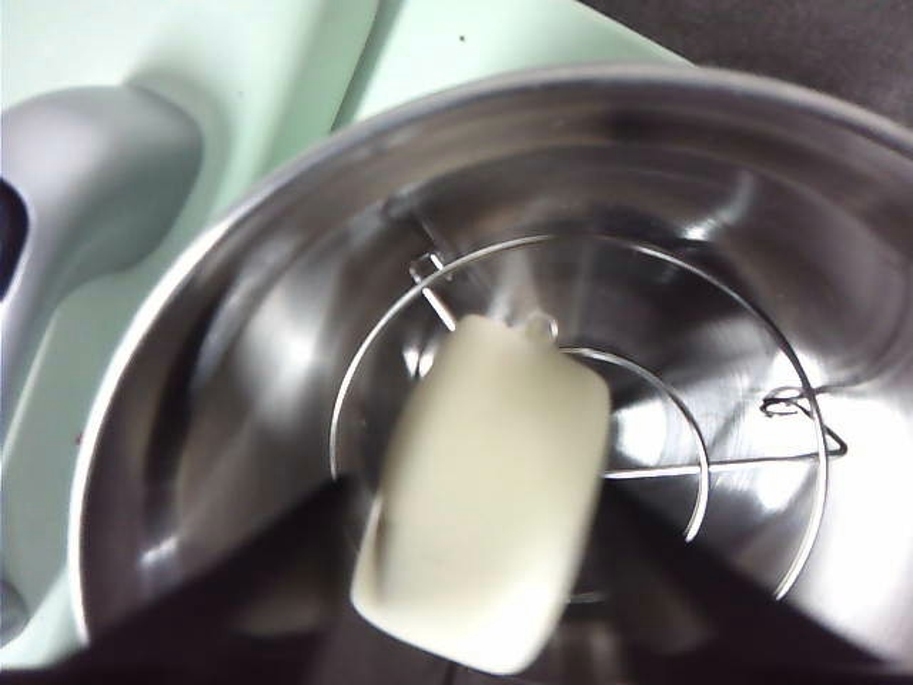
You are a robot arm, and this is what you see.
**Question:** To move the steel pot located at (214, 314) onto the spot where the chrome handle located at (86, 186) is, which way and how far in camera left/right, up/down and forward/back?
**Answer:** Left 0.9 inches / up 0.9 inches / forward 0.3 inches

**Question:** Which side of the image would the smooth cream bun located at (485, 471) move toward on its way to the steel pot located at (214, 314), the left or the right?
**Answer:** Left

